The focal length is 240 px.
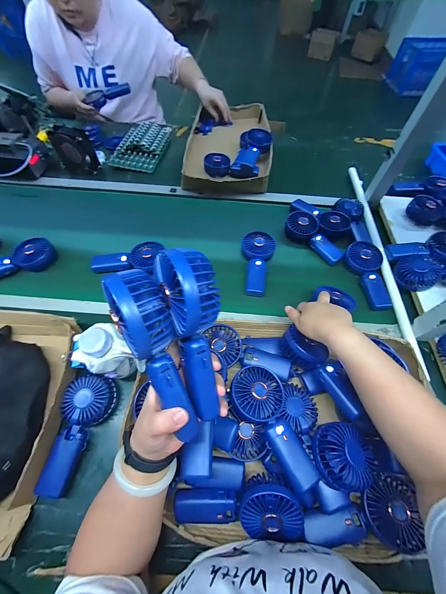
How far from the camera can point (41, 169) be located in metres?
0.780

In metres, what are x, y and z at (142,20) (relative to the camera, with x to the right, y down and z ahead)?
(-0.283, -0.974, 0.849)

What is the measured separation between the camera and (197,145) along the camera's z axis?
95.3cm

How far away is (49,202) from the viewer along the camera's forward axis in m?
0.847

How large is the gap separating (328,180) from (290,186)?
0.169m

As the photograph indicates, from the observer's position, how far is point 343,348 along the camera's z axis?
1.174 ft

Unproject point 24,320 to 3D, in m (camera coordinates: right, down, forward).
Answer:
(-0.512, 0.061, 0.624)

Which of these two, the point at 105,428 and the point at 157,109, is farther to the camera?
the point at 157,109

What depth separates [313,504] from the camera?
0.361 metres

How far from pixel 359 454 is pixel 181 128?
3.786ft

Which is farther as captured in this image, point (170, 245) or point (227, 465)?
point (170, 245)

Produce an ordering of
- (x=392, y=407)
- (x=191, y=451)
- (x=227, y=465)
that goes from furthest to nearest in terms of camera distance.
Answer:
(x=227, y=465), (x=191, y=451), (x=392, y=407)

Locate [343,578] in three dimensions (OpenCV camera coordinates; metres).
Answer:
(0.110, 0.258, 0.221)

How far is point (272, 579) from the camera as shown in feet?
0.729

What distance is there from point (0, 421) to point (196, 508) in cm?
33.4

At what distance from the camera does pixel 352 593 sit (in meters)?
0.208

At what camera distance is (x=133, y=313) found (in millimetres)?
203

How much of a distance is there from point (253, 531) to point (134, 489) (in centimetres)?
18.7

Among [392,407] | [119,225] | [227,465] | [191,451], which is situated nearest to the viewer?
[392,407]

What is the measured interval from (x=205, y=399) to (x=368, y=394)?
0.232m

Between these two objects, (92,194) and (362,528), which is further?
(92,194)

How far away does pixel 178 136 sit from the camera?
3.098ft

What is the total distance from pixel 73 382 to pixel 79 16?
1.111 m
